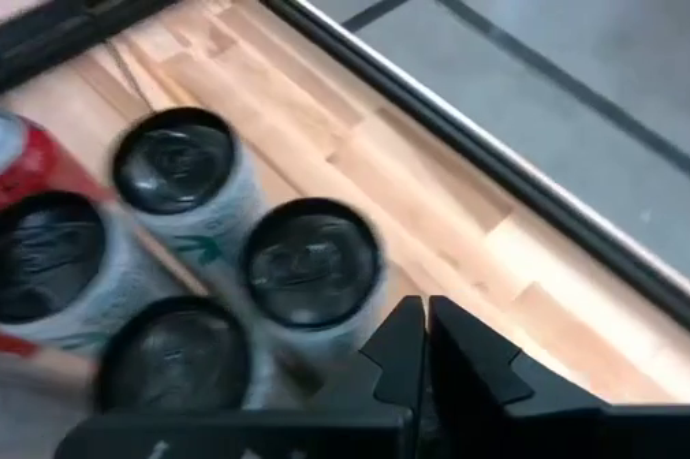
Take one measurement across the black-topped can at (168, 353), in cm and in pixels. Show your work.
True size ≈ 5.5 cm
Edges: (103, 354), (269, 352)
Apparent size = √((269 − 103)² + (354 − 352)²) = 166 px
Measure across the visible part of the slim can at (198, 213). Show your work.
True size ≈ 5.1 cm
Edges: (166, 246), (251, 161)
Apparent size = √((251 − 166)² + (246 − 161)²) = 120 px
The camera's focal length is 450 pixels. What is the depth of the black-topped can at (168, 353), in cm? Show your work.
Distance = focal length × true size ÷ apparent size = 450 × 5.5 ÷ 166 = 14.9 cm
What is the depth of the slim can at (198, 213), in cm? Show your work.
Distance = focal length × true size ÷ apparent size = 450 × 5.1 ÷ 120 = 19.1 cm
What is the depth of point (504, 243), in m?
0.393
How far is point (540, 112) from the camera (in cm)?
161.4
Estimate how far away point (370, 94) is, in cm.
46.4
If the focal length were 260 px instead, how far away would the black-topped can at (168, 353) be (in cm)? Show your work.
Distance = focal length × true size ÷ apparent size = 260 × 5.5 ÷ 166 = 8.6 cm
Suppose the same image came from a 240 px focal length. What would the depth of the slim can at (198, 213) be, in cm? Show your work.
Distance = focal length × true size ÷ apparent size = 240 × 5.1 ÷ 120 = 10.2 cm
